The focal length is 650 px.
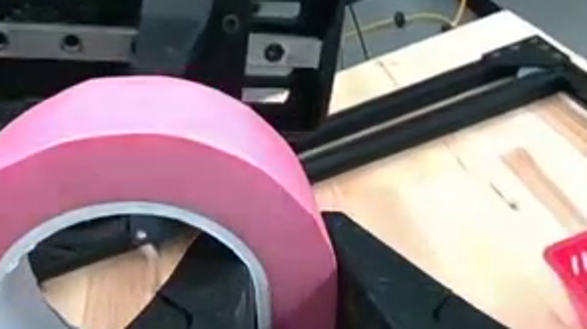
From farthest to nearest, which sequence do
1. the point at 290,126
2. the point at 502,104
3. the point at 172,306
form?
1. the point at 502,104
2. the point at 290,126
3. the point at 172,306

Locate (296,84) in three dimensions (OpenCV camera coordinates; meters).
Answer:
(0.000, -0.025, 0.200)

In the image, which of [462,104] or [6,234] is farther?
[462,104]

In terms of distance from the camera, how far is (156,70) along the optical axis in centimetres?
16.2

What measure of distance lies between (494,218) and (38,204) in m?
0.485

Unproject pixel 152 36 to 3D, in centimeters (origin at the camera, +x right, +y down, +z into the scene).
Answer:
(-3.6, -3.3, 16.2)

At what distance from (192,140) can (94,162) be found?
0.012 m

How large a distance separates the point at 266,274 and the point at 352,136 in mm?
567

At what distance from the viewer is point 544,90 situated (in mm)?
624

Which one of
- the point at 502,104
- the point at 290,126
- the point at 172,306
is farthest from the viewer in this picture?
the point at 502,104

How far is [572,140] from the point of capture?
0.568 m

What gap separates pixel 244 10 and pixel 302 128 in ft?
0.150

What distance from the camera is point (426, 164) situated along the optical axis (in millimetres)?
597

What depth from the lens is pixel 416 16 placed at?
251.9 cm

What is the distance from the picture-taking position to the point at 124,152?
78mm

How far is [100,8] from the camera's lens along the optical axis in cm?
17.5

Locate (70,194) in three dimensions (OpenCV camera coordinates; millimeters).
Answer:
(-28, 4, 79)

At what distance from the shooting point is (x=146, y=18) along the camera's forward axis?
0.162 meters

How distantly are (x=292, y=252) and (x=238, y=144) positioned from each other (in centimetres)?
1.6

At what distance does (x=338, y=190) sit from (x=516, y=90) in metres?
0.193

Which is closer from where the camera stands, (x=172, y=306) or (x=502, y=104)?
(x=172, y=306)

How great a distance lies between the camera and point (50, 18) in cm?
17.3
